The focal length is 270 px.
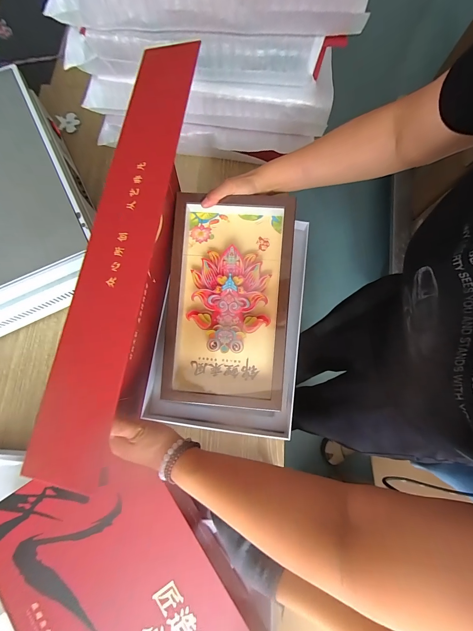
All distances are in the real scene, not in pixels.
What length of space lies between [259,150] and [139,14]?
271 mm

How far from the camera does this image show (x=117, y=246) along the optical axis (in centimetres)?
22.0

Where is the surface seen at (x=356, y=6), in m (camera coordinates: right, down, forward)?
(0.175, -0.448, 0.391)

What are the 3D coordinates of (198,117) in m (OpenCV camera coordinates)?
(-0.075, -0.394, 0.535)

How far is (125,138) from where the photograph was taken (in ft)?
0.833

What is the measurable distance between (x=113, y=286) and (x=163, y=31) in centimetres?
48.3

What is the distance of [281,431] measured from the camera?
462mm

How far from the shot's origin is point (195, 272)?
1.563 ft

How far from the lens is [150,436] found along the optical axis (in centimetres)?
32.5

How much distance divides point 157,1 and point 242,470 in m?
0.657

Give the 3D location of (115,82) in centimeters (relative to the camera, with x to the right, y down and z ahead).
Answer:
(-22.9, -44.3, 51.1)

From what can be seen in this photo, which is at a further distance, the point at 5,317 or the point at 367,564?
the point at 5,317

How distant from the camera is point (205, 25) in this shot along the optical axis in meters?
0.423

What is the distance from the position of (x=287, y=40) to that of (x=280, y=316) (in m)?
0.446

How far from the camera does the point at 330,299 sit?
75.8cm

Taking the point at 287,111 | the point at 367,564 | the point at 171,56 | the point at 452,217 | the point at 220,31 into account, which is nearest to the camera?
the point at 367,564

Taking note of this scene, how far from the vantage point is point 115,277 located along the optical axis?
0.215 metres

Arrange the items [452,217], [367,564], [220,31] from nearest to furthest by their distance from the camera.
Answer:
[367,564] < [452,217] < [220,31]

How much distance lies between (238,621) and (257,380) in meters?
0.320

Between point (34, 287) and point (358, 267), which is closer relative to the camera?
point (34, 287)

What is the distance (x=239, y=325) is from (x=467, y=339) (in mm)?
314

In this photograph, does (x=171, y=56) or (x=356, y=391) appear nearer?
(x=171, y=56)

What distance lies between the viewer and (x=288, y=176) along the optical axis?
427mm
